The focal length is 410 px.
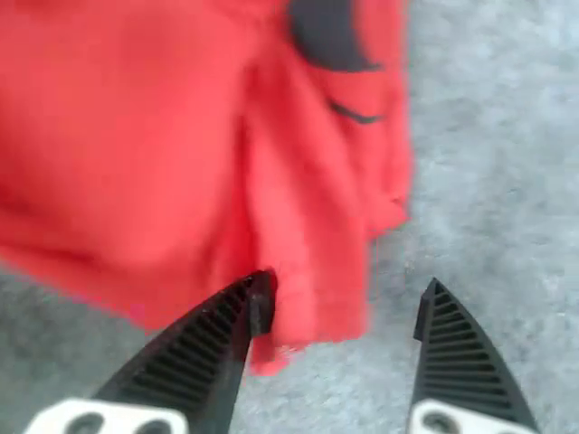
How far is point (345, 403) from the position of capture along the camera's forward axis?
198mm

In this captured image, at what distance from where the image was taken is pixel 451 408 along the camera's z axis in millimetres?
75

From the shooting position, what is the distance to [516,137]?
182mm

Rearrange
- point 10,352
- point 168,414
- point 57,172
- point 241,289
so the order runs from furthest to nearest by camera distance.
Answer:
point 10,352 → point 57,172 → point 241,289 → point 168,414

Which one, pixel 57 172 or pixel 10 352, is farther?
pixel 10 352

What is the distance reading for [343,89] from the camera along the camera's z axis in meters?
0.153

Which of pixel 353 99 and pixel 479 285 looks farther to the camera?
pixel 479 285

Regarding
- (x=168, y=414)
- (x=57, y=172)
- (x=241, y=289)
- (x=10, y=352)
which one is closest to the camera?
(x=168, y=414)

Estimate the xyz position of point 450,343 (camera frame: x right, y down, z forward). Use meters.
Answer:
(0.036, 0.030, 0.097)

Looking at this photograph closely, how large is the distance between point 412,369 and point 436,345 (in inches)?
4.37

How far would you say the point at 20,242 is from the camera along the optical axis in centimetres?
15.3

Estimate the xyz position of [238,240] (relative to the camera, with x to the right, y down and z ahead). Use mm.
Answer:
(-24, 9, 160)

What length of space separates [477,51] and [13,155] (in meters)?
0.188

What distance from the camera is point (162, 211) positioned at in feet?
0.508

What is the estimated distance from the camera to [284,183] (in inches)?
6.10

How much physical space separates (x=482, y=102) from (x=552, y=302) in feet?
0.333

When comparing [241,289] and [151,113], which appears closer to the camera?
[241,289]

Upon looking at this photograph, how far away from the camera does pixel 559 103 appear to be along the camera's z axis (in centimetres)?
18.1

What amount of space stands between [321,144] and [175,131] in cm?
5.5

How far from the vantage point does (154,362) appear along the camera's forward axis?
88mm

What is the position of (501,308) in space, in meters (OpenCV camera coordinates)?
(0.097, 0.043, 0.195)

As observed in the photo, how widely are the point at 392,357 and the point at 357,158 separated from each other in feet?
0.328
